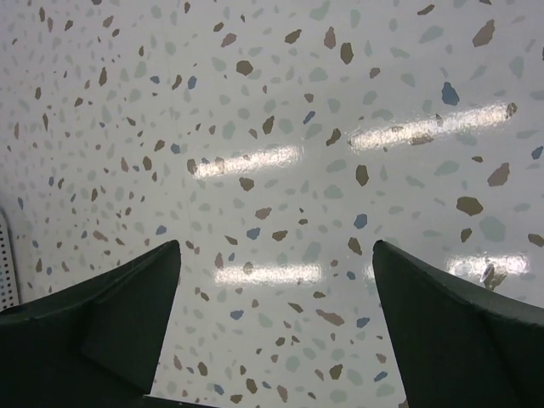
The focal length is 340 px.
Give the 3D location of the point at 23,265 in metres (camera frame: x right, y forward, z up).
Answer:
(-0.432, 0.559, -0.095)

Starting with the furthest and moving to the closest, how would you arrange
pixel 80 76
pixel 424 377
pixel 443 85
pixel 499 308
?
1. pixel 80 76
2. pixel 443 85
3. pixel 424 377
4. pixel 499 308

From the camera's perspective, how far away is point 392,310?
12.4 centimetres

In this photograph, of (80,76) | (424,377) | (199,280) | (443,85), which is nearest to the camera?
(424,377)

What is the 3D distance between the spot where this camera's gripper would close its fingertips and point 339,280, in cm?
21.4

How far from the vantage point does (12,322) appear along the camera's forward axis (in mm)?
59

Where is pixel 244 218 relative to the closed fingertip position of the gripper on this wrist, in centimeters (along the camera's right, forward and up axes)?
(-3.8, 23.4, 0.7)

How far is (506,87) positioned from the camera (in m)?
0.275

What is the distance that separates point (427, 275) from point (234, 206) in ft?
0.996

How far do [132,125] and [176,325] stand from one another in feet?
0.886

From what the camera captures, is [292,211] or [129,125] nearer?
[292,211]

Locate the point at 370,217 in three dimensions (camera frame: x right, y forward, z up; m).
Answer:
(0.090, 0.328, -0.008)

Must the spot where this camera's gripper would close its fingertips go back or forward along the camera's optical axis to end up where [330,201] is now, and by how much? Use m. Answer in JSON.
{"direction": "forward", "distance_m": 0.193}

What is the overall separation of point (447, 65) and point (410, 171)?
9.7cm

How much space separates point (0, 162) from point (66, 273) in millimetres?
230

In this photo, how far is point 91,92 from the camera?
0.461 metres

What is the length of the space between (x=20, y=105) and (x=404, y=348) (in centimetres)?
64.6

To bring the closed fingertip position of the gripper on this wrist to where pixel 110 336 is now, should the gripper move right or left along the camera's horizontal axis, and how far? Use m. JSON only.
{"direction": "left", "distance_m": 0.043}

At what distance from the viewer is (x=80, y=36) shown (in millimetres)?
459

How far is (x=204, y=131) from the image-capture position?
39.4 centimetres

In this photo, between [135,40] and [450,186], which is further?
[135,40]

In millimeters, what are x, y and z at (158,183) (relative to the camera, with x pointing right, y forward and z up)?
(-154, 428, 33)

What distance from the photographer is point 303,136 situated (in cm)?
34.8

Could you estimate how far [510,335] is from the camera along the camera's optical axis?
0.061 metres

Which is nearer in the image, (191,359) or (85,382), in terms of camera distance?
(85,382)

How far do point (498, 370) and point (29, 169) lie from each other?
649mm

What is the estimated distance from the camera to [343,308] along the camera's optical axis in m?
0.347
